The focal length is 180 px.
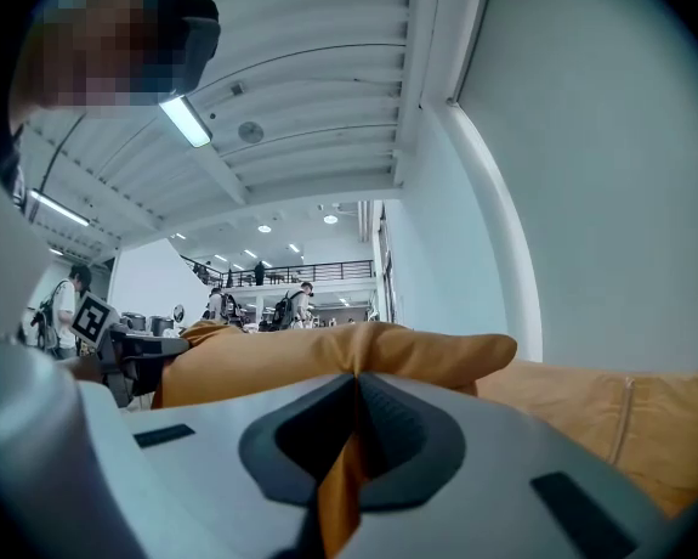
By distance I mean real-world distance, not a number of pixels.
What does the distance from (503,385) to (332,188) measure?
7.329ft

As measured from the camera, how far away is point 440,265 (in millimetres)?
1181

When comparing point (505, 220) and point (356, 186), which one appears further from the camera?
point (356, 186)

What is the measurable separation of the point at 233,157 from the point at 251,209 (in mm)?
690

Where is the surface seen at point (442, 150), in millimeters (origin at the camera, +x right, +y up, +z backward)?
(564, 792, -906)

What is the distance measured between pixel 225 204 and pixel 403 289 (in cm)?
265.9

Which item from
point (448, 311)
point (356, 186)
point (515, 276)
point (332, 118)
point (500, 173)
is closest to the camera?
point (515, 276)

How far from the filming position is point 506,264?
0.601 meters

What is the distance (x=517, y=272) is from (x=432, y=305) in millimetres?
808

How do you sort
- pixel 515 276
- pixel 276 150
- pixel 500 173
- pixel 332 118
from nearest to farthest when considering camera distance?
pixel 515 276, pixel 500 173, pixel 332 118, pixel 276 150

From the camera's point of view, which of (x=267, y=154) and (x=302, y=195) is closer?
(x=267, y=154)

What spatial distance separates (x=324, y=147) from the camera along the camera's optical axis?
1628mm

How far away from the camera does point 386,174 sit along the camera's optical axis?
199.5 centimetres

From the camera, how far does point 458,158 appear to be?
0.764 meters

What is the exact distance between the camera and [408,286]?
213.1 centimetres

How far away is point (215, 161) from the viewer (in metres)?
1.464

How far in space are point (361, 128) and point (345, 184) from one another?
66.3cm

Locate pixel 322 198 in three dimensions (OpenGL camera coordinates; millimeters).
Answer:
(-321, 963, -2072)

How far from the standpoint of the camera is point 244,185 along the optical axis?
200.7 centimetres

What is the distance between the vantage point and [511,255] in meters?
0.606

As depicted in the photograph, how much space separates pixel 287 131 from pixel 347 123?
575 mm

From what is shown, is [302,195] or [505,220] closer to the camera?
[505,220]

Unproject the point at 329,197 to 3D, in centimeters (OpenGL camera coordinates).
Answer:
(-23.2, 96.9, -205.3)
